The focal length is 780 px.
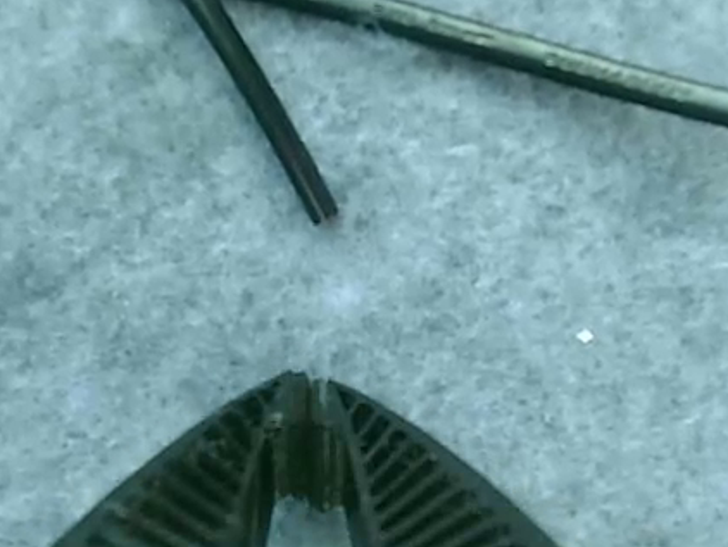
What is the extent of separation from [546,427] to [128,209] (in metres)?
0.07

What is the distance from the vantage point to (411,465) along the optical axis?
101 mm

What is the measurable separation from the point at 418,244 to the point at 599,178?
1.12 inches

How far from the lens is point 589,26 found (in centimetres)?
11.3

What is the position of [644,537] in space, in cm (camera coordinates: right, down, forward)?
(4.3, 4.0, 12.0)

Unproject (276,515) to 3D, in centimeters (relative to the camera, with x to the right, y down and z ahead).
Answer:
(-1.3, 3.7, 12.2)

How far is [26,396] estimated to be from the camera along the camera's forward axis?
0.12 metres

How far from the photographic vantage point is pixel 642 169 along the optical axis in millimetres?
115

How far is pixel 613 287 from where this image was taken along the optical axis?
11.6 cm

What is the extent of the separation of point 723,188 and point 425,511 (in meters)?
0.07

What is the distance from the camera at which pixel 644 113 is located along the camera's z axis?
11.4 centimetres

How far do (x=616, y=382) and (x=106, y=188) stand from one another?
0.272 ft

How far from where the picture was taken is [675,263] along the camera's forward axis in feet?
0.38

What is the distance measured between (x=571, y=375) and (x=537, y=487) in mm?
18

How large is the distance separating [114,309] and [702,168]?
91 millimetres

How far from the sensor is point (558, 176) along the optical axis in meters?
0.12

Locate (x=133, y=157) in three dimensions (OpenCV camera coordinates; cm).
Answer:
(-3.5, -1.8, 11.8)

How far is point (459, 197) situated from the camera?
117 millimetres
